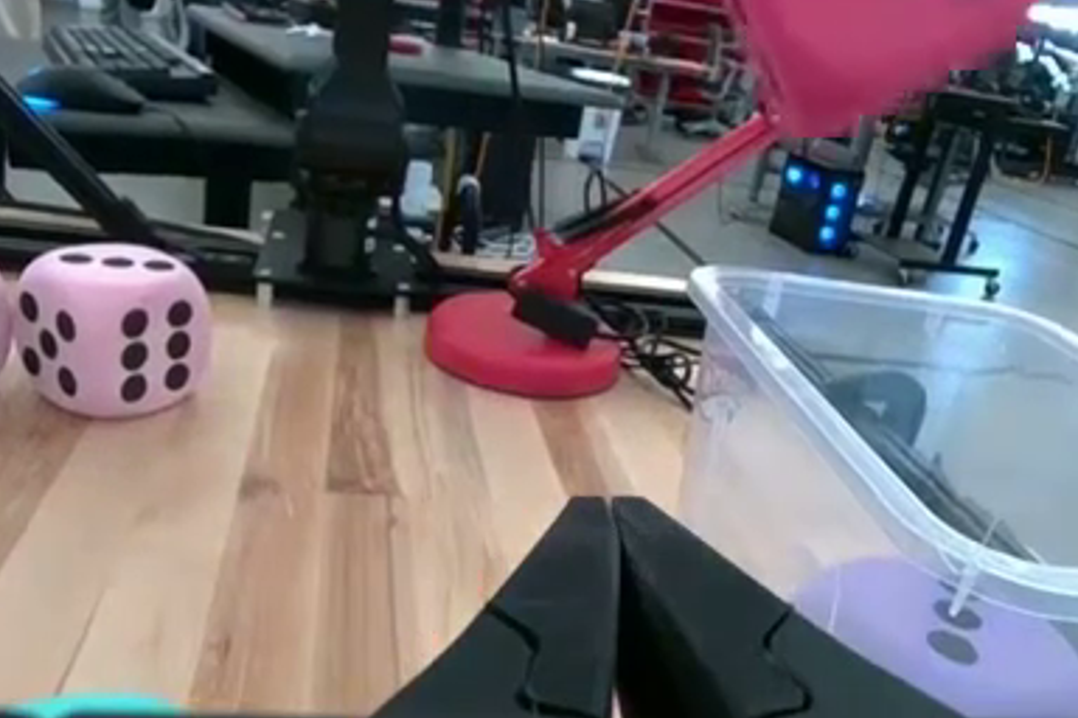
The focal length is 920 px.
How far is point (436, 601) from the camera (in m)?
0.413
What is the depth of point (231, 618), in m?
0.381
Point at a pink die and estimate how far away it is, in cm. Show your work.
Position in the image: (113, 307)
Endpoints: (113, 245), (113, 416)
Size in pixels = 416 - 245 = 171 px
Physical size ≈ 9.8 cm
Distance = focal length * physical size / size in pixels = 920 * 9.8 / 171 = 52.7 cm
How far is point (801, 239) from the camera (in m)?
4.752
